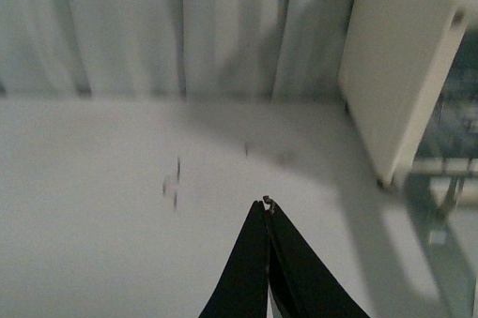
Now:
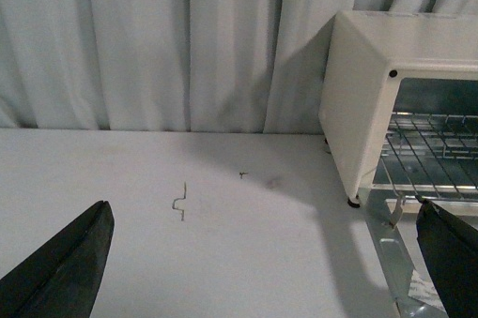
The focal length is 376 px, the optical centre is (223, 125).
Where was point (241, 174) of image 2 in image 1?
[247, 149]
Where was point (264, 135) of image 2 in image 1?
[273, 101]
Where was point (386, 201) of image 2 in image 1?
[431, 183]
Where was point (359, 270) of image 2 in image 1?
[396, 273]
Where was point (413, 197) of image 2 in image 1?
[467, 179]
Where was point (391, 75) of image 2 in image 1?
[454, 20]
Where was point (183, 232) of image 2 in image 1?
[176, 222]
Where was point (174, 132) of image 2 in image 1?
[166, 97]
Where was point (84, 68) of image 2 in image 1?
[54, 21]
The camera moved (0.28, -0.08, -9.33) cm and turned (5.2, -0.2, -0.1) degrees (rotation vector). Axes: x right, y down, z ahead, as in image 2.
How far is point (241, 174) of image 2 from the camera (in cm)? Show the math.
In image 1: (247, 149)
Lens distortion: small
Corrected for the turn = (247, 149) rotated by (-5.2, 0.2, 0.1) degrees = (248, 184)
Parallax in y = 184 - 174 = 10 px
Pixels from centre = 184 - 125 = 59 px
Depth = (focal length * move down - pixels from centre * move ahead) / parallax = (376 * (-0.08) - 59 * (-9.33)) / 10 = (-30.08 - (-550.47)) / 10 = 520.39 / 10 = 52.0 cm
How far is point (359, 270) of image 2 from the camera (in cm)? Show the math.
In image 1: (396, 273)
Lens distortion: small
Corrected for the turn = (396, 273) rotated by (-5.2, 0.2, 0.1) degrees = (405, 315)
Parallax in x = 405 - 359 = 46 px
Pixels from centre = 405 - 223 = 182 px
Depth = (focal length * move right - pixels from centre * move ahead) / parallax = (376 * 0.28 - 182 * (-9.33)) / 46 = (105.28 - (-1698.06)) / 46 = 1803.34 / 46 = 39.2 cm
